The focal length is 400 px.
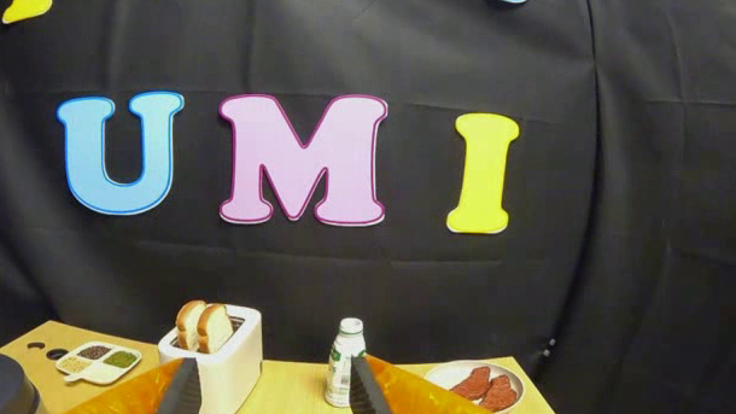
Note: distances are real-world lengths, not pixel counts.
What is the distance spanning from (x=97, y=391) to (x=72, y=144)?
0.637 metres

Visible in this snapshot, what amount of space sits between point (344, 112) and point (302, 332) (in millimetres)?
574

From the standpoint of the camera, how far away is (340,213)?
2.751 ft

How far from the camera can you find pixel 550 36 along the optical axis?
891 millimetres

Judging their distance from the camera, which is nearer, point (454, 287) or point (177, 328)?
point (177, 328)

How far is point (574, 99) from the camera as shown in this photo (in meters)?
0.918

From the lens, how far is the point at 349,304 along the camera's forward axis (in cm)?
86.8

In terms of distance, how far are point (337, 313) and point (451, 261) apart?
298 mm

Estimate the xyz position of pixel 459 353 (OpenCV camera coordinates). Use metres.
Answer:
(0.256, 0.427, 0.940)

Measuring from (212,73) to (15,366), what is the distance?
0.746 meters

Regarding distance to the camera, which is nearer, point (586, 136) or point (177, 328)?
point (177, 328)

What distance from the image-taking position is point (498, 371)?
710 millimetres

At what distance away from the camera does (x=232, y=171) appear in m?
0.787

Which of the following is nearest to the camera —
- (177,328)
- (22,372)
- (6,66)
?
(22,372)

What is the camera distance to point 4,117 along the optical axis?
629 millimetres

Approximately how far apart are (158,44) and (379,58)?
511mm

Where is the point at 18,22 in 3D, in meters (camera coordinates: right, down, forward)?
(-0.911, -0.581, 0.612)

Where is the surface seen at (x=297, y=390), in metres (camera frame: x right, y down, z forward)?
(-0.115, 0.401, 0.662)

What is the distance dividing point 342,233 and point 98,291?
613mm

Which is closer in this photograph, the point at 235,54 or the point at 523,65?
the point at 235,54

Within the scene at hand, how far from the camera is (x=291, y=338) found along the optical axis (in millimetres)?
857

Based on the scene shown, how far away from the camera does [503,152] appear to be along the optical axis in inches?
35.09

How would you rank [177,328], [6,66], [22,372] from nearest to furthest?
[22,372] → [177,328] → [6,66]
